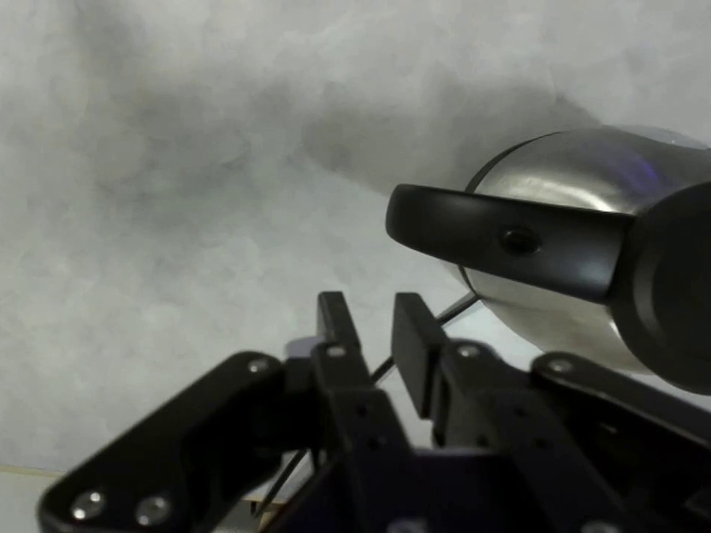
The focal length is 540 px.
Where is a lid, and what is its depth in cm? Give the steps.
Position in the image: (679, 292)
Edges: (678, 192), (678, 385)
Apparent size = 385 - 192 = 193 px
Actual size ≈ 9.3 cm
Depth = focal length · actual size / apparent size = 540 · 9.3 / 193 = 26.0 cm
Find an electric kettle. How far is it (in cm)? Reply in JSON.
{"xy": [593, 229], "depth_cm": 24.7}
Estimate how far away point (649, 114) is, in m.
0.432
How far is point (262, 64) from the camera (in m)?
0.484
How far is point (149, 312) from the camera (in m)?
0.549
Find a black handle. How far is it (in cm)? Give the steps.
Position in the image: (547, 246)
Edges: (502, 276), (512, 200)
Apparent size = √((512 - 502)² + (276 - 200)²) = 77 px
Actual size ≈ 3.6 cm
Depth = focal length · actual size / apparent size = 540 · 3.6 / 77 = 25.2 cm
